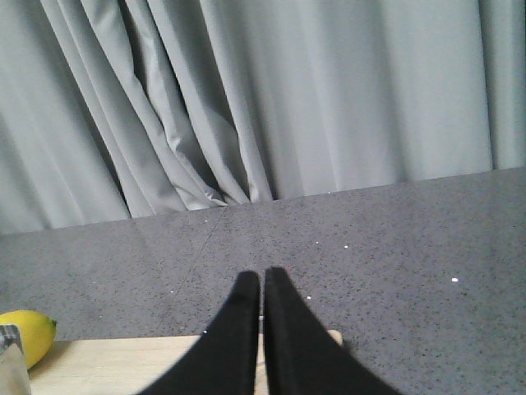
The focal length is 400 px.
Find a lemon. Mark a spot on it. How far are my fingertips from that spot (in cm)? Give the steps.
Where the fingertips would meet: at (268, 298), depth ≈ 11.7 cm
Lemon: at (37, 328), depth ≈ 41.5 cm
Ahead = object depth - fingertip depth = 41.5 - 11.7 = 29.8 cm
Right of the fingertips ≈ -23.5 cm
Down from the fingertips ≈ 11.1 cm
Total distance = sqrt(ahead^2 + right^2 + down^2) = sqrt(29.8^2 + (-23.5)^2 + 11.1^2) = 39.5 cm
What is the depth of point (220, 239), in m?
0.62
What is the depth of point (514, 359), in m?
0.33
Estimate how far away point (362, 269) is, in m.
0.47
